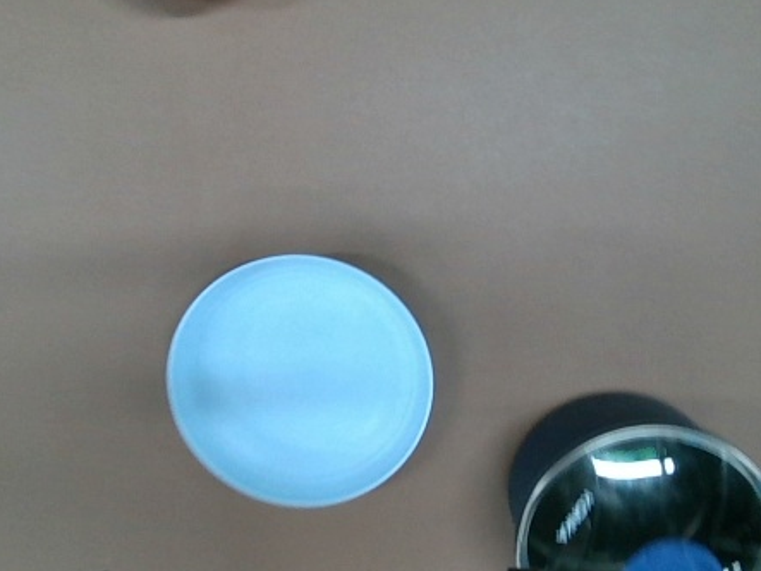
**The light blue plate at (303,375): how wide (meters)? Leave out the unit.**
0.199

